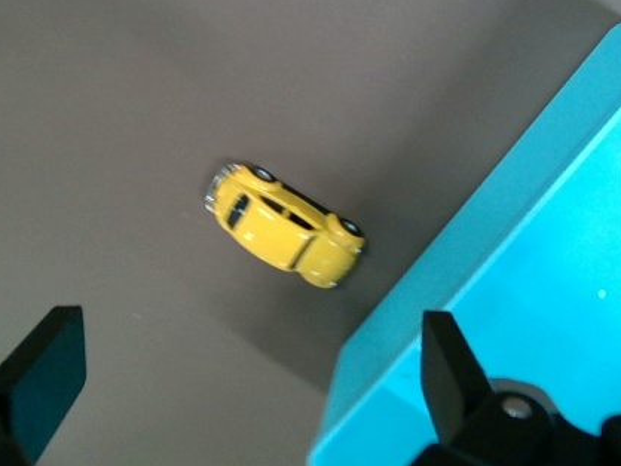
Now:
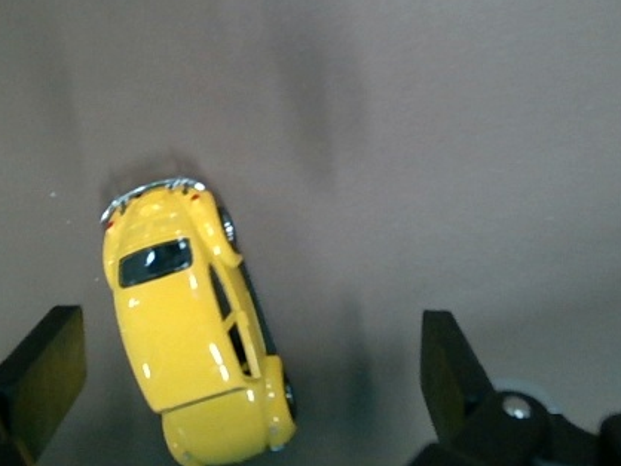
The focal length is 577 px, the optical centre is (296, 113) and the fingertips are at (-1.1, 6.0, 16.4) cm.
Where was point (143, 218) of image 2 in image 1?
[222, 196]
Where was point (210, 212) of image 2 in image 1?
[247, 174]
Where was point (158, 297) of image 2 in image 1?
[254, 226]
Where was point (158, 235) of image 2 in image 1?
[231, 199]
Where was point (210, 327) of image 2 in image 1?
[279, 222]
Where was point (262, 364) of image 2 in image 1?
[321, 221]
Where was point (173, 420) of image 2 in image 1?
[302, 270]
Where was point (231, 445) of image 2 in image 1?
[338, 264]
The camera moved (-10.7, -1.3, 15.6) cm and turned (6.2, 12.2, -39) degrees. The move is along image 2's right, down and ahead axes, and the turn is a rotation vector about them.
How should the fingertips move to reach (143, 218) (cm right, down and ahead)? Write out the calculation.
Match in image 1: (222, 196)
Lens distortion: small
Without the rotation = (222, 196) rotated by (-6.2, -12.2, 39) degrees = (38, 150)
Disparity in x = 38 - 143 = -105 px
Pixels from centre = 38 - 296 = -258 px
Depth = (focal length × move right - pixels from centre × move ahead) / disparity = (577 × (-10.7) - (-258) × 15.6) / (-105) = (-6173.9 - (-4024.8)) / (-105) = -2149.1 / (-105) = 20.5 cm
Right of the camera = (x - centre x) × depth / focal length = (143 - 296) × 20.5 / 577 = -5.4 cm
Down from the camera = (y - centre y) × depth / focal length = (218 - 113) × 20.5 / 577 = 3.7 cm
Offset = (right, down, depth) - fingertips = (-5.4, 3.7, 20.5) - (-1.1, 6.0, 16.4) = (-4.3, -2.3, 4.1) cm
Would closing now pinch that exact spot? no
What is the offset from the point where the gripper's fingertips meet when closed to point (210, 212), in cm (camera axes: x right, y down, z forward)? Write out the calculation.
Match in image 1: (247, 174)
Lens distortion: small
Without the rotation = (247, 174) rotated by (-6.2, -12.2, 39) degrees = (76, 148)
Disparity in x = 76 - 210 = -134 px
Pixels from centre = 76 - 296 = -220 px
Depth = (focal length × move right - pixels from centre × move ahead) / disparity = (577 × (-10.7) - (-220) × 15.6) / (-134) = (-6173.9 - (-3432)) / (-134) = -2741.9 / (-134) = 20.5 cm
Right of the camera = (x - centre x) × depth / focal length = (210 - 296) × 20.5 / 577 = -3.1 cm
Down from the camera = (y - centre y) × depth / focal length = (212 - 113) × 20.5 / 577 = 3.5 cm
Offset = (right, down, depth) - fingertips = (-3.1, 3.5, 20.5) - (-1.1, 6.0, 16.4) = (-2.0, -2.5, 4.1) cm
Would closing now pinch that exact spot? no
